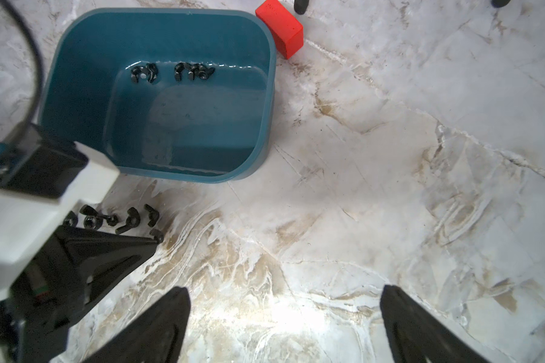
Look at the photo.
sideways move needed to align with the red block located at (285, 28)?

Left: 0.003 m.

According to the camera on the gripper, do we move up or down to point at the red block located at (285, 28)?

Up.

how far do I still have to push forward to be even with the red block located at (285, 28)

~0.222 m.

